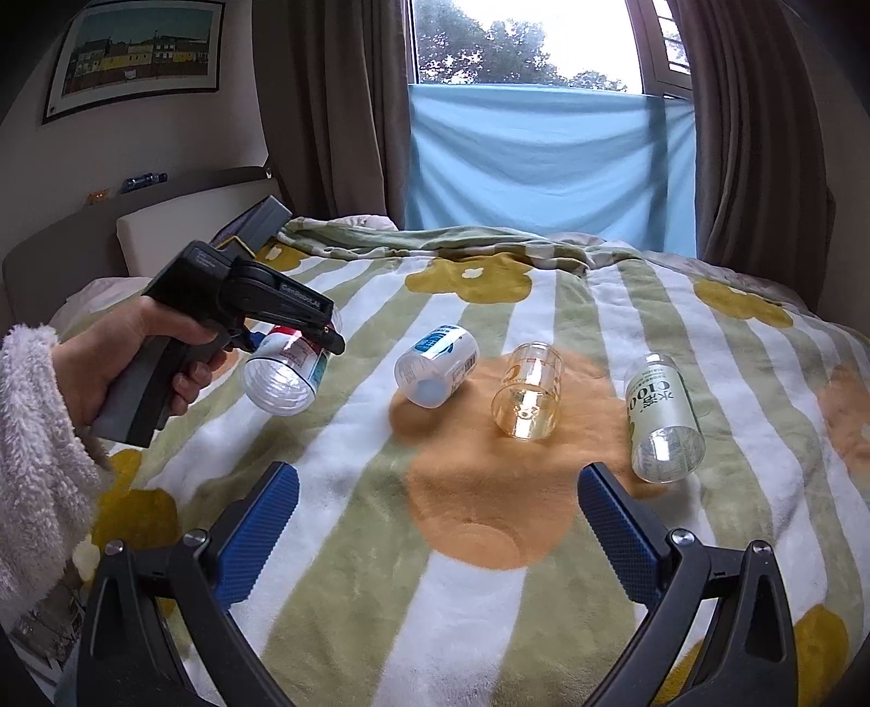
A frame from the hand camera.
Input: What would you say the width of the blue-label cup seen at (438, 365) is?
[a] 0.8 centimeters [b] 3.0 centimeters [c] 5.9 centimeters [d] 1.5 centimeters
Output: c
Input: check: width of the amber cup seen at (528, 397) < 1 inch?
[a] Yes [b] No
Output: b
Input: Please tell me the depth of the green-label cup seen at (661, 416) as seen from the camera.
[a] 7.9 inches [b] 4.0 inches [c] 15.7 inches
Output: a
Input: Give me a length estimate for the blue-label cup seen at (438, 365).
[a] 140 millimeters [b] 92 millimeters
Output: b
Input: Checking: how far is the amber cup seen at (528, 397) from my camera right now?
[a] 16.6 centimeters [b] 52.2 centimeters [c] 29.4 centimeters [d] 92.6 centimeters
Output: c
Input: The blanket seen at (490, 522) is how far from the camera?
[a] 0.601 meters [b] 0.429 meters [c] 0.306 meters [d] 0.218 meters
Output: d
